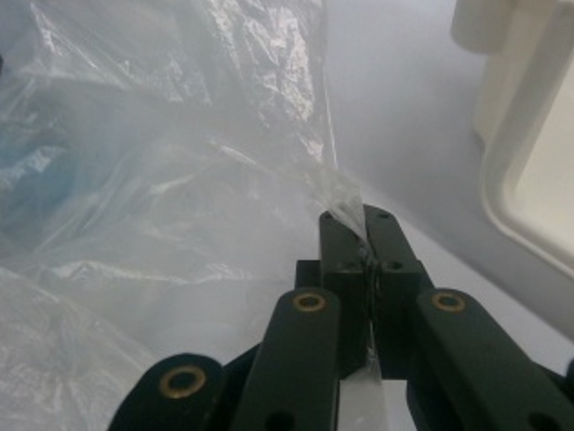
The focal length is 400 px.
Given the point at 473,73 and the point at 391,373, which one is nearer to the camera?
the point at 391,373

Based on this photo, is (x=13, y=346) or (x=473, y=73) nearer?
(x=13, y=346)

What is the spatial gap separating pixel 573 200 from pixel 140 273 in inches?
6.13

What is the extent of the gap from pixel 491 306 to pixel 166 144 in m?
0.136

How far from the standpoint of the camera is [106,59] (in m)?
0.185

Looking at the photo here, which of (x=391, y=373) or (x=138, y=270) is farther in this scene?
(x=138, y=270)

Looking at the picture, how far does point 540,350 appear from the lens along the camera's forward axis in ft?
0.392

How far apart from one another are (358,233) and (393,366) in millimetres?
31

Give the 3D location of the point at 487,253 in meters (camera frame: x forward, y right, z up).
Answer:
(0.137, 0.073, -0.014)

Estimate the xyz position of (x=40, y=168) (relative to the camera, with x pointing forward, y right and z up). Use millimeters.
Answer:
(164, -97, 19)

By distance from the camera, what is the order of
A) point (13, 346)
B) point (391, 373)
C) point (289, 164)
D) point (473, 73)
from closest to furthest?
point (391, 373) < point (13, 346) < point (289, 164) < point (473, 73)

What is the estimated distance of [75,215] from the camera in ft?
0.483

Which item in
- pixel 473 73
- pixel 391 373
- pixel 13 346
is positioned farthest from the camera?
pixel 473 73

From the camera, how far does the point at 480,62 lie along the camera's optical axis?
18.3 cm

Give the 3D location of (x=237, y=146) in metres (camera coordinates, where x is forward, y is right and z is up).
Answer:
(0.154, -0.019, 0.027)

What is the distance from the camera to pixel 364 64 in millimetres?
193

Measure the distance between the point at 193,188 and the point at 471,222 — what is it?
4.11 inches

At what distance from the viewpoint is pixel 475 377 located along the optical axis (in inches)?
1.99

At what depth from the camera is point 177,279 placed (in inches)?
4.93

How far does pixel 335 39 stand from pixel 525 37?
0.421 ft

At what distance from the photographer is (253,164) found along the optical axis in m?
0.147

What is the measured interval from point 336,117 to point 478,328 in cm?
13.4

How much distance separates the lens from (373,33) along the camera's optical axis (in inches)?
8.01
